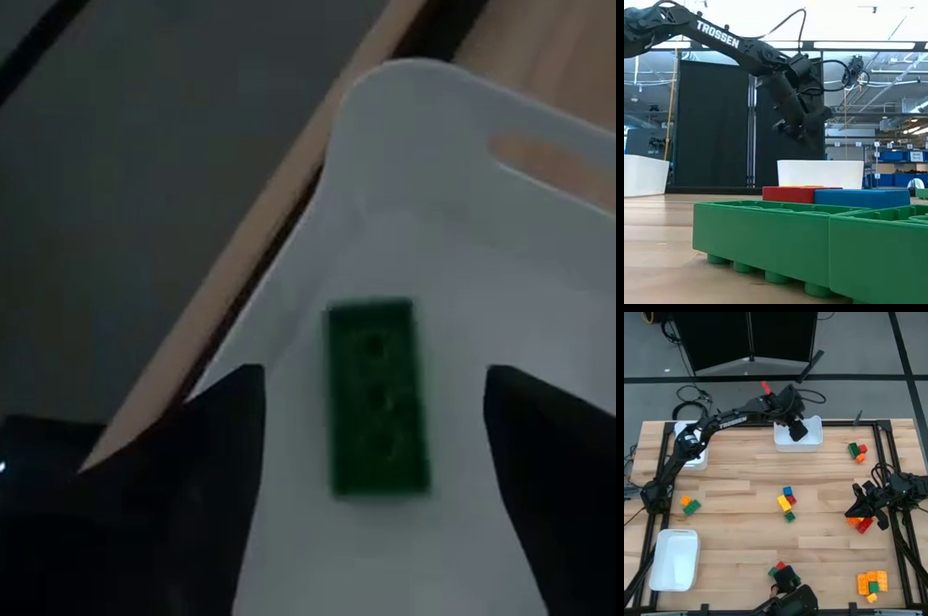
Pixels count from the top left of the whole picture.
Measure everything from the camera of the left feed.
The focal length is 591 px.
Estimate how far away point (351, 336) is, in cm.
19.2
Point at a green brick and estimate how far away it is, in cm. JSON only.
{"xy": [375, 397], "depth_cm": 18.6}
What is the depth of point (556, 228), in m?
0.204
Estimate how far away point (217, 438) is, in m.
0.075
